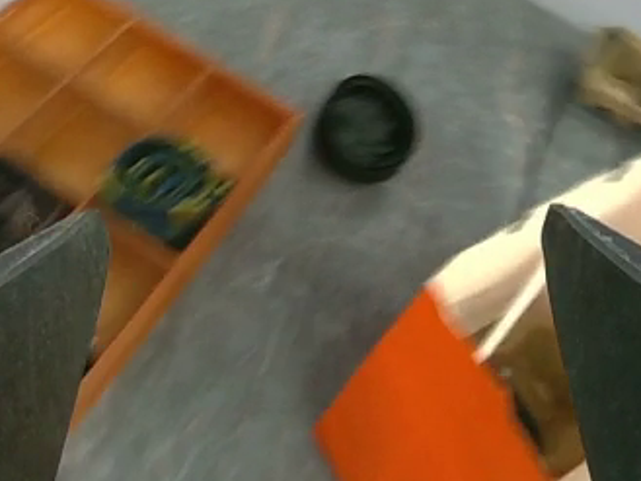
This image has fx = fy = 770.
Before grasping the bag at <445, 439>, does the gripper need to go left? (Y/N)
N.
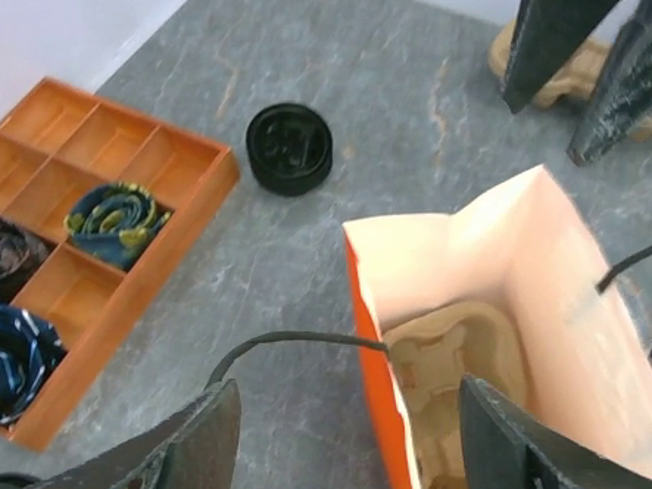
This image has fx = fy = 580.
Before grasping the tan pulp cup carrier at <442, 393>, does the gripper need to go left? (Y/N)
N.
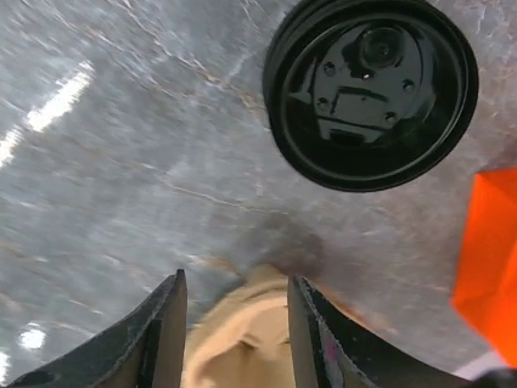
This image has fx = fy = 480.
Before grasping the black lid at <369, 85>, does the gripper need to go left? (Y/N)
N.
